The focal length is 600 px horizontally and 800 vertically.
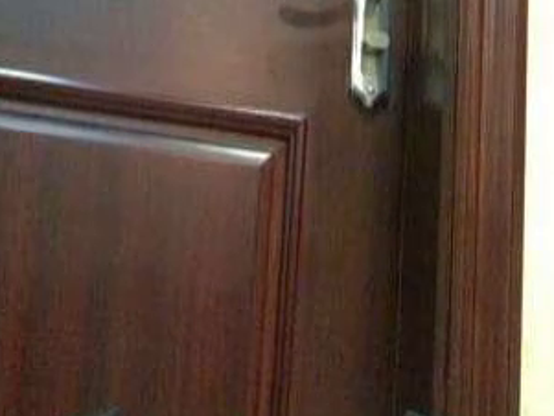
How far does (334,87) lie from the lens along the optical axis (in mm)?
676

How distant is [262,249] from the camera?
641 mm

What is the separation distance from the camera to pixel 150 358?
1.989 ft

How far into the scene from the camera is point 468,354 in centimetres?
55.1

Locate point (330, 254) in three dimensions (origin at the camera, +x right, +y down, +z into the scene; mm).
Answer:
(57, 39, 655)

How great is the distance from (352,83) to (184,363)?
0.29 m

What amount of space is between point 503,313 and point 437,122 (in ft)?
0.51

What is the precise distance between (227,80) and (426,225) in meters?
0.24

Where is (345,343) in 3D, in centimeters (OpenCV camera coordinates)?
(7.2, 11.0, 64.8)

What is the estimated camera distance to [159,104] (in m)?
0.64

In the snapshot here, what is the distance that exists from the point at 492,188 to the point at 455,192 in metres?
0.03

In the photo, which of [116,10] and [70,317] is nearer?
[70,317]

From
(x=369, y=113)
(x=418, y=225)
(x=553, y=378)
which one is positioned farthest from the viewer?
(x=369, y=113)

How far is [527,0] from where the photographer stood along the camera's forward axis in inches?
23.62

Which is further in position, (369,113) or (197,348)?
(369,113)

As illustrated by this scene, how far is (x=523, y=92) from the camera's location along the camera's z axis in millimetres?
586

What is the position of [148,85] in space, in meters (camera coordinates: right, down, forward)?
(-0.140, -0.099, 0.636)

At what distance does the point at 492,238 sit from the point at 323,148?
0.19 m

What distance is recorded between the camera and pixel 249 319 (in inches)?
24.82

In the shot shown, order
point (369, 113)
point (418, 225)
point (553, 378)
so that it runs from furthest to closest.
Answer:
1. point (369, 113)
2. point (418, 225)
3. point (553, 378)

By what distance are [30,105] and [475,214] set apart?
0.45 meters

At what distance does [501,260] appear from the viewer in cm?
56.2

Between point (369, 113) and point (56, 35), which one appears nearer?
point (56, 35)
